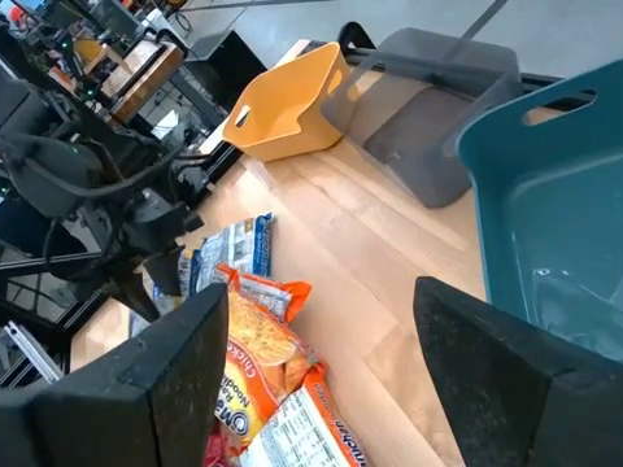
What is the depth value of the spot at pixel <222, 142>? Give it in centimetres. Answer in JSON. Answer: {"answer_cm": 80.2}
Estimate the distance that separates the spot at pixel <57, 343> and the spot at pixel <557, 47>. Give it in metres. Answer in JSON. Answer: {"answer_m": 1.873}
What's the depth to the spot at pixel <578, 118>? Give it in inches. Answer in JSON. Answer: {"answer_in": 13.2}
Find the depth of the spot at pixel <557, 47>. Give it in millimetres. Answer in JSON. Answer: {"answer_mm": 1634}
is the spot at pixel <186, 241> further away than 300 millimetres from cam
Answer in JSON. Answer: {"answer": true}
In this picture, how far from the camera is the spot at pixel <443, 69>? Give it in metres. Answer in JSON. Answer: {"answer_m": 0.488}
